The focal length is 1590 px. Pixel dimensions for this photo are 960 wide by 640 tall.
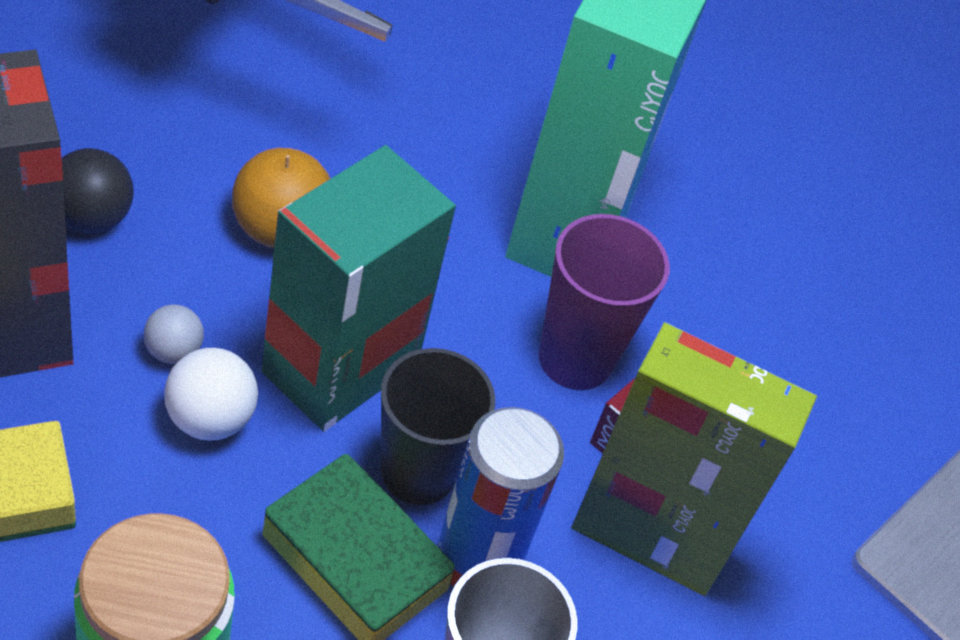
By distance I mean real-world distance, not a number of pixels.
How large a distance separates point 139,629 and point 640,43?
437 millimetres

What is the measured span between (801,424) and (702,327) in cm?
26.3

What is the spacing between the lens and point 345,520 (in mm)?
942

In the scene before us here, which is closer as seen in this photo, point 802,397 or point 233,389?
point 802,397

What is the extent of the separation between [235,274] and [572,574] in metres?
0.305

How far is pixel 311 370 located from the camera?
0.978m

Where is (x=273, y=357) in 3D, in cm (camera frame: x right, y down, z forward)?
(-13.1, 2.4, 100.6)

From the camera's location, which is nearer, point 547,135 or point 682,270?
point 547,135

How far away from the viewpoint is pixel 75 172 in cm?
103.4

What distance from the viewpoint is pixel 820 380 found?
1105 mm

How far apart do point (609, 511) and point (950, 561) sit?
231mm

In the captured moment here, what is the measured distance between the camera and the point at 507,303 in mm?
1099

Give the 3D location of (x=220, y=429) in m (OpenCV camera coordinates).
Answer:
(-0.157, 0.066, 0.963)

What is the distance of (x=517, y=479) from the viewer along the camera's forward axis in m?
0.856

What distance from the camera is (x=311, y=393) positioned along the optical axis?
0.994 metres

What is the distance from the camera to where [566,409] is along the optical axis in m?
1.054

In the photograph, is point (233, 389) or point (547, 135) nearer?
point (233, 389)
